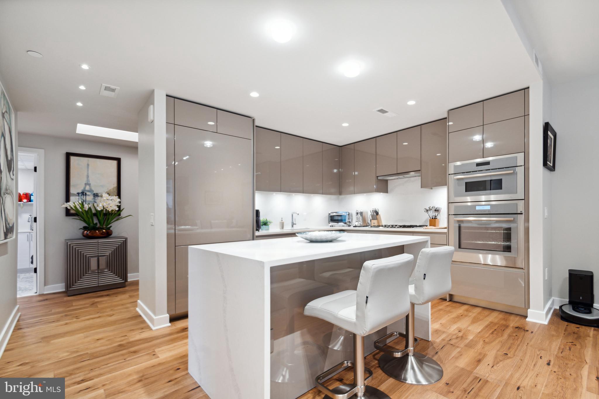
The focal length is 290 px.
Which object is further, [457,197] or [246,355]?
[457,197]

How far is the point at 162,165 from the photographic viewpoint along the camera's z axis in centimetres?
305

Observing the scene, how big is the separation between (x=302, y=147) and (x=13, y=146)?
3510mm

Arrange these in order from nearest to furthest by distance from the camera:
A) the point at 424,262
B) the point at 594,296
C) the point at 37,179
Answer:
the point at 424,262 → the point at 594,296 → the point at 37,179

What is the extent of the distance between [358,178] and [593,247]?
3.06 meters

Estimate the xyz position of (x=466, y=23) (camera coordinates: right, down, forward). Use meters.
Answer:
(1.12, -1.19, 1.98)

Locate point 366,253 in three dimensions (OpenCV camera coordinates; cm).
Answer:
(54, 43, 235)

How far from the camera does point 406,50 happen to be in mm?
2307

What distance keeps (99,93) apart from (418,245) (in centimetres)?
348

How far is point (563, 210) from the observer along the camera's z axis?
334cm

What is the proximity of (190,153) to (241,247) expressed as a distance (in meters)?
1.81

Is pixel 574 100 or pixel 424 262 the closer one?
pixel 424 262

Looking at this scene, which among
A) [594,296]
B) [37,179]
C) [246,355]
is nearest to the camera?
[246,355]

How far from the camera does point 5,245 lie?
268cm

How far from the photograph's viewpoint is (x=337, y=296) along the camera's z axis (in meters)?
1.87

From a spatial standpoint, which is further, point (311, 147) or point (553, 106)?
point (311, 147)

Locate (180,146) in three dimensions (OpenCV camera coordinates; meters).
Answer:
(-1.29, -0.58, 3.20)

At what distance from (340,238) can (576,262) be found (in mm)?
2921

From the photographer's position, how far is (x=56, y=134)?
4488 mm

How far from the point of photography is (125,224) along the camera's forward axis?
5.16 meters

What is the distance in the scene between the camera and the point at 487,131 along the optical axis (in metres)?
3.34

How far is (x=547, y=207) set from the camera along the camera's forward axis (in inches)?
126

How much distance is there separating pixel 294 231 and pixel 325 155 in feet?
5.30
